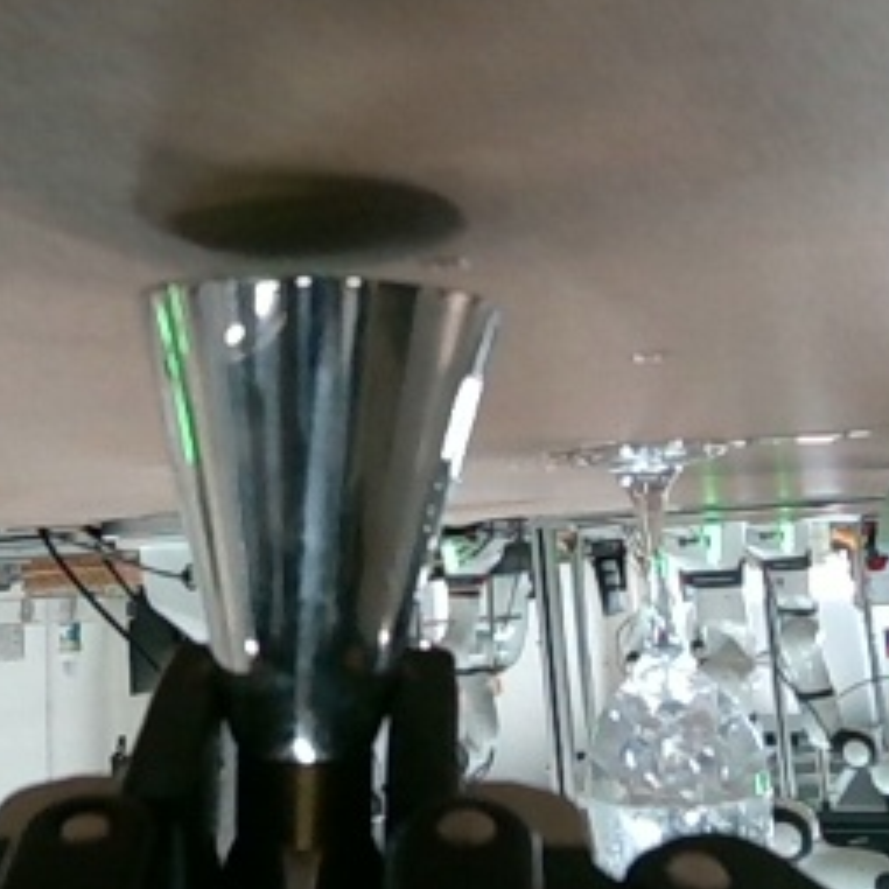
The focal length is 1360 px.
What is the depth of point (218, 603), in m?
0.139
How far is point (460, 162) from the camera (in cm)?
13.2
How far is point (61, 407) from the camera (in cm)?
30.8
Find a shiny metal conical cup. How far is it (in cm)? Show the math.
Pixel: (323, 397)
Edges: (323, 278), (323, 757)
Apparent size = 757 - 278 = 479 px
Actual size ~ 4.8 cm
Distance = focal length * actual size / apparent size = 1360 * 4.8 / 479 = 13.6 cm
